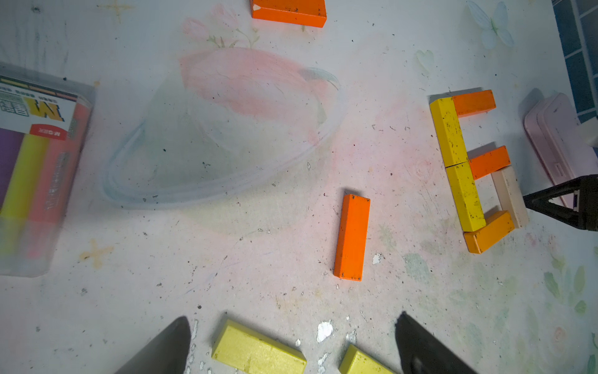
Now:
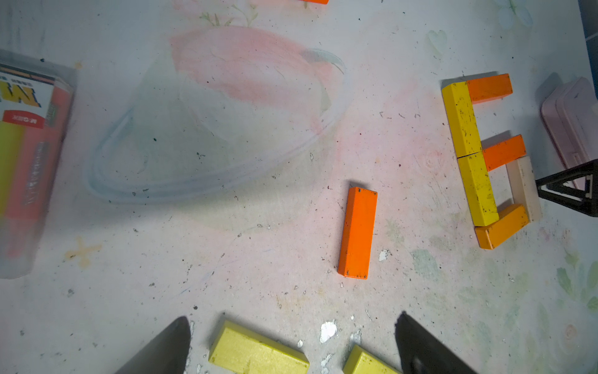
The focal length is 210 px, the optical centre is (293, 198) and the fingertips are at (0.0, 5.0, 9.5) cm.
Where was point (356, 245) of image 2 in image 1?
[351, 248]
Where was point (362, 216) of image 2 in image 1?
[356, 221]
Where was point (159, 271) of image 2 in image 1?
[166, 272]
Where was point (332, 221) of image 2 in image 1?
[328, 226]
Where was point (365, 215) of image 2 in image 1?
[359, 221]
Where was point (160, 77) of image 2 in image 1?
[170, 93]
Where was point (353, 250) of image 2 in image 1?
[347, 253]
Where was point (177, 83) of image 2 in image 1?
[185, 99]
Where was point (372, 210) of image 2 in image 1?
[366, 216]
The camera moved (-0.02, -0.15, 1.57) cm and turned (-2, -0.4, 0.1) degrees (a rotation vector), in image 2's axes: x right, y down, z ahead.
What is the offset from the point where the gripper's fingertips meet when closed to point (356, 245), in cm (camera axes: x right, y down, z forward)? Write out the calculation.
Match in image 1: (351, 248)
Lens distortion: small
With the camera's turn undone = (351, 248) rotated by (2, 0.4, -0.1) degrees = (352, 240)
Parallax in y = 240 − 245 = -5 px, too small to triangulate
Depth by eye ≈ 21.9 cm
Right of the camera ≈ 6.6 cm
Down from the camera ≈ 4.6 cm
Offset = (right, down, depth) − fingertips = (6.6, 4.6, 21.9) − (0.0, 5.0, 9.5) = (6.6, -0.4, 12.4) cm
Between the fingers? no
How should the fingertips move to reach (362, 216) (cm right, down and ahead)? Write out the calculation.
Match in image 1: (356, 221)
Lens distortion: small
With the camera's turn undone = (356, 221) rotated by (2, 0.4, -0.1) degrees = (357, 214)
Parallax in x = 357 − 362 = -5 px, too small to triangulate
Depth by eye ≈ 22.3 cm
Right of the camera = (x − centre x) × depth ÷ focal length = (362 − 293) × 22.3 ÷ 210 = 7.3 cm
Down from the camera = (y − centre y) × depth ÷ focal length = (216 − 198) × 22.3 ÷ 210 = 1.9 cm
Offset = (right, down, depth) − fingertips = (7.3, 1.9, 22.3) − (0.0, 5.0, 9.5) = (7.3, -3.1, 12.8) cm
Between the fingers? no
